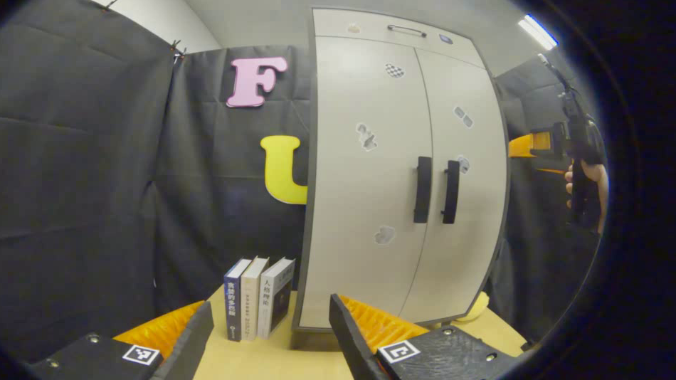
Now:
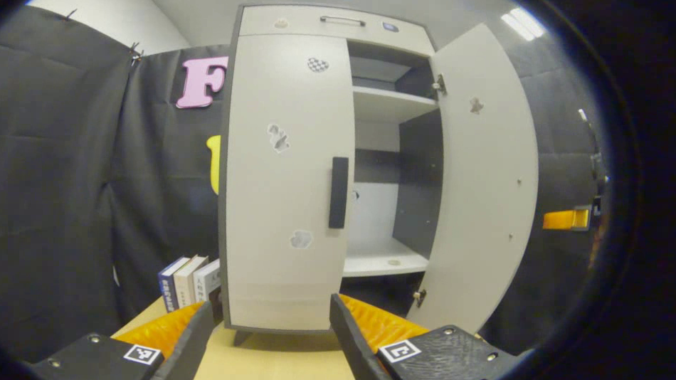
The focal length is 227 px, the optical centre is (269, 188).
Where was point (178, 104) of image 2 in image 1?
[229, 102]
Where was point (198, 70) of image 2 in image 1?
[248, 70]
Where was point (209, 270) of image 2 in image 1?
[276, 271]
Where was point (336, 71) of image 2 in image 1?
[410, 77]
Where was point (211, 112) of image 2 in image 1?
[264, 112]
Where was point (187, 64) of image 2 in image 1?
[236, 63]
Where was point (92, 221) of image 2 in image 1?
[135, 220]
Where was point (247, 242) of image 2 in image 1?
[333, 239]
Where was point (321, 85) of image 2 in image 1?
[400, 89]
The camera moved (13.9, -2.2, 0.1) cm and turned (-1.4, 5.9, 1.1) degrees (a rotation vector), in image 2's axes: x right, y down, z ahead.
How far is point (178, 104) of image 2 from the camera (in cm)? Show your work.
In image 1: (229, 102)
Lens distortion: too large to triangulate
Estimated depth ≈ 102.9 cm
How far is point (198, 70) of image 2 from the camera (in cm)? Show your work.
In image 1: (248, 70)
Lens distortion: too large to triangulate
Estimated depth ≈ 102.8 cm
